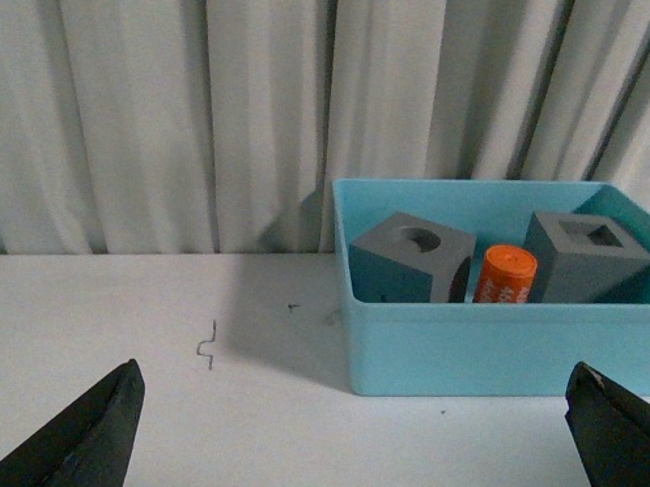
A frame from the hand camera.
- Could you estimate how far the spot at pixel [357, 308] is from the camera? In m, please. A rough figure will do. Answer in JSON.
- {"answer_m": 0.39}
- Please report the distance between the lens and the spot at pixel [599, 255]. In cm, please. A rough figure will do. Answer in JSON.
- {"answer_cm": 48}
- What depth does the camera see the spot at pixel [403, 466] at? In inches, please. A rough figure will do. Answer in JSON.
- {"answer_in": 15}
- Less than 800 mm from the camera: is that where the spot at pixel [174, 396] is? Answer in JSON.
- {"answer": true}
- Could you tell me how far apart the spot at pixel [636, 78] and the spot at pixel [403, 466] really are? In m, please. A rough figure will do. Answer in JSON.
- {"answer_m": 0.46}
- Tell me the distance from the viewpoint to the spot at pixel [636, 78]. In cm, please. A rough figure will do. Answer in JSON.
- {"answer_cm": 56}
